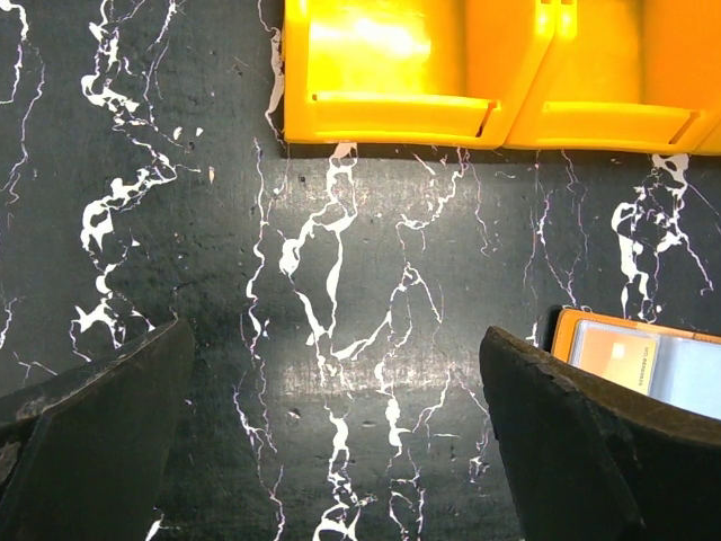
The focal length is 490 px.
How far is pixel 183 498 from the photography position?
27.0cm

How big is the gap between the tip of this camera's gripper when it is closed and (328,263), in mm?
137

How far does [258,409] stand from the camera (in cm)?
27.7

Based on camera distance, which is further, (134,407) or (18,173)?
(18,173)

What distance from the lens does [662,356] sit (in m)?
0.32

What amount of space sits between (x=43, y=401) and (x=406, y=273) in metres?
0.23

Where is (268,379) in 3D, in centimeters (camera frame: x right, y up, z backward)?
(-5.3, -6.3, -27.8)

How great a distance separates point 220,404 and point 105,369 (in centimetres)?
18.3

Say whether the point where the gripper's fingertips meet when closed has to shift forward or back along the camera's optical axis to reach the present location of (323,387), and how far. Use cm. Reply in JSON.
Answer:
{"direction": "forward", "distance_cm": 13.6}

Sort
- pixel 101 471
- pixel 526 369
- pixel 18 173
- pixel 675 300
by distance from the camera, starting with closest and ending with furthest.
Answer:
pixel 101 471
pixel 526 369
pixel 18 173
pixel 675 300

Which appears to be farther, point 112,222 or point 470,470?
point 470,470

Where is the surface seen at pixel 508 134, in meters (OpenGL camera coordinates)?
(0.079, 0.073, -0.264)

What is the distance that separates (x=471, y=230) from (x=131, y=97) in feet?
0.69

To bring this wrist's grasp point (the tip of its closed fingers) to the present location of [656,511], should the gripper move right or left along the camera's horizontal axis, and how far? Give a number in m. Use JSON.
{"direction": "right", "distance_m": 0.049}

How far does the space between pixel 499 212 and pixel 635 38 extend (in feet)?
0.47

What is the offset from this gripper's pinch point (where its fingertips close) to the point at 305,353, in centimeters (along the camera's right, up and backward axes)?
(-2.3, -2.9, -13.3)

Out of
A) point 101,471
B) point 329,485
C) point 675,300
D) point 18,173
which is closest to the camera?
point 101,471

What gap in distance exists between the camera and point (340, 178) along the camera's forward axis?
0.932ft

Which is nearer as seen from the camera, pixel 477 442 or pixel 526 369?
pixel 526 369

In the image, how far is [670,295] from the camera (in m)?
0.33

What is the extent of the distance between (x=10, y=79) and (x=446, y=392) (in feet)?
0.98

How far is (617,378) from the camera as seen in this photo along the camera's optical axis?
0.31 metres

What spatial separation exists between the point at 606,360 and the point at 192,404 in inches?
9.95

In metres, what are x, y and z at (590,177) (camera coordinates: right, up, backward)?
(0.147, 0.059, -0.317)

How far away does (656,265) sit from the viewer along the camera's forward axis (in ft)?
1.07

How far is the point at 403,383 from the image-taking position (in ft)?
0.96

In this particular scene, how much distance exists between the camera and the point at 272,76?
275 mm
